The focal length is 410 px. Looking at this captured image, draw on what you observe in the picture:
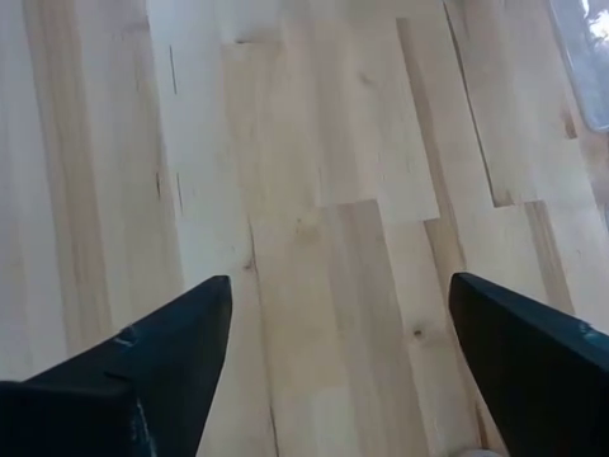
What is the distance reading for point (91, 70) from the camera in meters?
0.267

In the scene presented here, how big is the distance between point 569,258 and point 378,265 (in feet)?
0.486

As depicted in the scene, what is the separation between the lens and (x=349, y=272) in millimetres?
273

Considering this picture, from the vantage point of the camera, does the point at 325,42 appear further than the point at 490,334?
Yes

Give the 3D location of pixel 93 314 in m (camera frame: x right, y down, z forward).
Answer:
(-0.124, 0.050, 0.244)

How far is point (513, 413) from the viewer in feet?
0.286

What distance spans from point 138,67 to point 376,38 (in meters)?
0.169

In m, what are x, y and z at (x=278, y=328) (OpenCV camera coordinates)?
(-0.016, 0.062, 0.260)

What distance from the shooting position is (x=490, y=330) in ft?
0.311

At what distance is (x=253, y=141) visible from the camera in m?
0.277

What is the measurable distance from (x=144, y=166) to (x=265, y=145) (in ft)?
0.259

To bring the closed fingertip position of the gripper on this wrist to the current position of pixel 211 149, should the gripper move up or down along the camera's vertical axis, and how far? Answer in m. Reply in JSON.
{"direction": "up", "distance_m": 0.070}

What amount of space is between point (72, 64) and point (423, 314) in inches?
11.06

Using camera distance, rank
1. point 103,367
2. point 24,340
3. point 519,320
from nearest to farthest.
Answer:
1. point 103,367
2. point 519,320
3. point 24,340

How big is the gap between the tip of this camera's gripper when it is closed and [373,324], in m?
0.170

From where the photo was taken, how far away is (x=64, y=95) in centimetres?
26.2

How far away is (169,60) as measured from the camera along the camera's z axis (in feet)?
0.907

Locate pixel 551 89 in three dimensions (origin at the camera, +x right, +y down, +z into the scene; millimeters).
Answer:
(197, -111, 323)

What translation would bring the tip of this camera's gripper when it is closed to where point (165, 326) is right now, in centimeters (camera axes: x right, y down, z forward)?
(-3.8, 0.0, -3.2)

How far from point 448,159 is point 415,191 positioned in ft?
0.120

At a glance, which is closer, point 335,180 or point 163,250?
point 163,250

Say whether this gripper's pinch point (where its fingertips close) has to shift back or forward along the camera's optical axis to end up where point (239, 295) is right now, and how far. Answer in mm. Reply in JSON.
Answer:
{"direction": "forward", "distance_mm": 150}

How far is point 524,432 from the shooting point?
0.083 meters

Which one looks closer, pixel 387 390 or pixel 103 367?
pixel 103 367

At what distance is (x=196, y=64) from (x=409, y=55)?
0.510 feet

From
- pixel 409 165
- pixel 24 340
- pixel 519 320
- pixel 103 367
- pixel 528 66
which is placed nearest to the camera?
pixel 103 367

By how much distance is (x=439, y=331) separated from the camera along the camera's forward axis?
0.904ft
